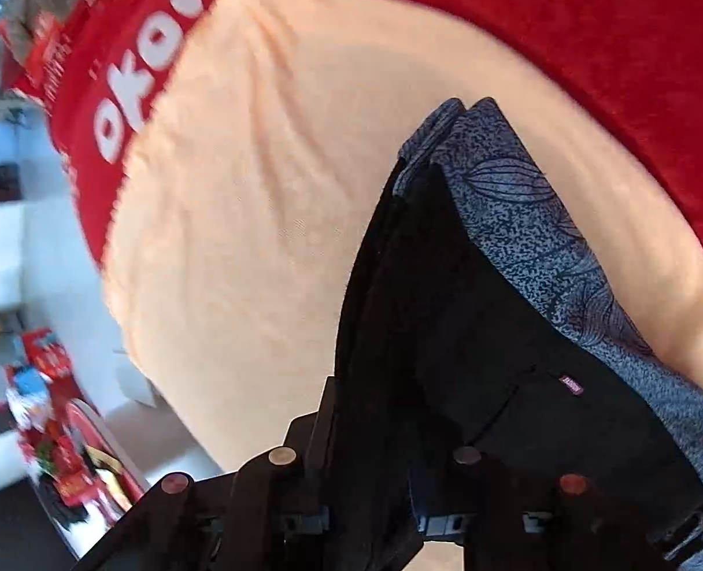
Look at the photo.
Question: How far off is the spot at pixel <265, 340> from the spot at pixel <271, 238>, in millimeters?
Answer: That's roughly 79 mm.

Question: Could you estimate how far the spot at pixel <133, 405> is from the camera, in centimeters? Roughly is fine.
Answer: Close to 112 cm.

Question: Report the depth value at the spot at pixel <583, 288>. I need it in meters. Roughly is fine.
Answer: Depth: 0.17 m.

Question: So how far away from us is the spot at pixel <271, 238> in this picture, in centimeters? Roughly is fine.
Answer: I'd estimate 26 cm.

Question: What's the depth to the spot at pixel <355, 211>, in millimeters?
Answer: Approximately 228 mm.

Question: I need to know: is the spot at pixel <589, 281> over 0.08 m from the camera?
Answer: Yes.

